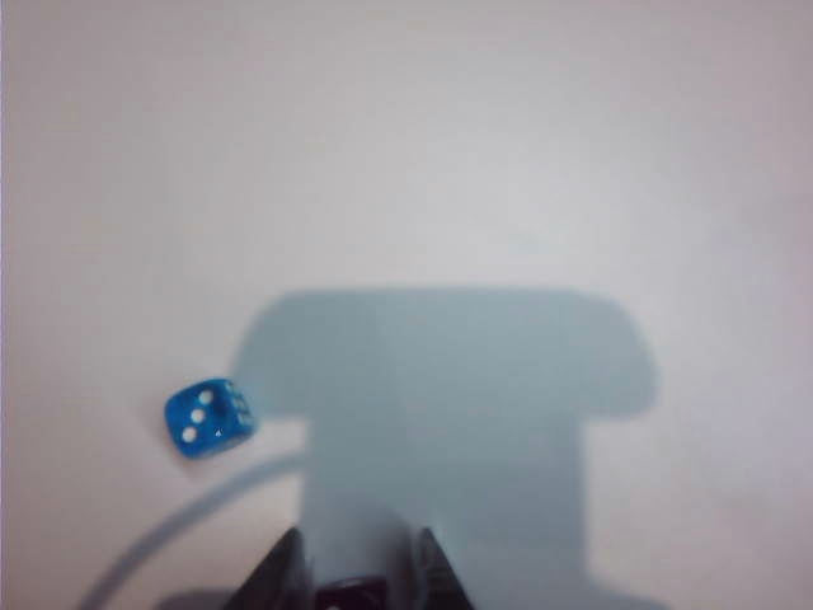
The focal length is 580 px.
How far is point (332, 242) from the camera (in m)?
0.126
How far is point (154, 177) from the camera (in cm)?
13.2
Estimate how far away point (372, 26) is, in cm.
14.0
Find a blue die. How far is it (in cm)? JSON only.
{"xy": [210, 418], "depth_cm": 10.5}
